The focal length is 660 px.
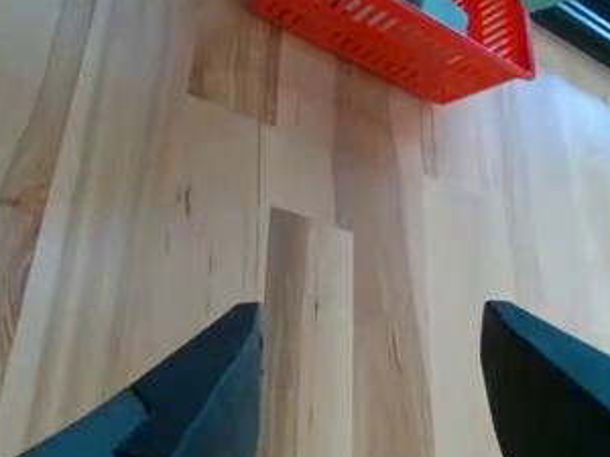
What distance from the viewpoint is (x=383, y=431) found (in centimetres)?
27.4

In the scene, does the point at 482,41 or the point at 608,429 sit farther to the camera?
the point at 482,41

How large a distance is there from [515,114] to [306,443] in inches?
10.48

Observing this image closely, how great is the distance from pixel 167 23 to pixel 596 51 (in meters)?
0.37

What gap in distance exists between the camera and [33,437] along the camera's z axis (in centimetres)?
20.2

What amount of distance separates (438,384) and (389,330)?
3.5cm

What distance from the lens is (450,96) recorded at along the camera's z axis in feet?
1.21

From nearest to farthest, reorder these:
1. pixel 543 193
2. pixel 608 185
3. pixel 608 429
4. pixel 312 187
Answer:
pixel 608 429
pixel 312 187
pixel 543 193
pixel 608 185

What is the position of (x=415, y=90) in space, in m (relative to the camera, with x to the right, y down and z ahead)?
(0.062, -0.077, 0.365)

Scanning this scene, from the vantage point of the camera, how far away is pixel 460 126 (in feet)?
1.26

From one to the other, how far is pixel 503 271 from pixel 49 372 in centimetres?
23.9

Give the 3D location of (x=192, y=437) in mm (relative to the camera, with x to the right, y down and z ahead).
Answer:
(-11, 21, 65)

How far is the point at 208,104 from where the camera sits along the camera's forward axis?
286 mm

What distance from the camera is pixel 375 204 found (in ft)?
1.05

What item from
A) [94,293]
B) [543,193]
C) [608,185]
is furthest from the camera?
[608,185]

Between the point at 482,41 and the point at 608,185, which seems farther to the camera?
the point at 608,185

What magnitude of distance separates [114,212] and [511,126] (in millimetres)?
267

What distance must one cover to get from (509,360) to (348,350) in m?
0.19

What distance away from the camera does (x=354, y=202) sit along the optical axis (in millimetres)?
314

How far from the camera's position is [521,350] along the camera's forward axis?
0.09 m

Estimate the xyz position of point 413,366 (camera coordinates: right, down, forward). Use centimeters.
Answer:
(4.9, 6.2, 29.6)

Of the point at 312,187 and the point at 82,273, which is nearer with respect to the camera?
the point at 82,273

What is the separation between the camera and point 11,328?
0.21 meters
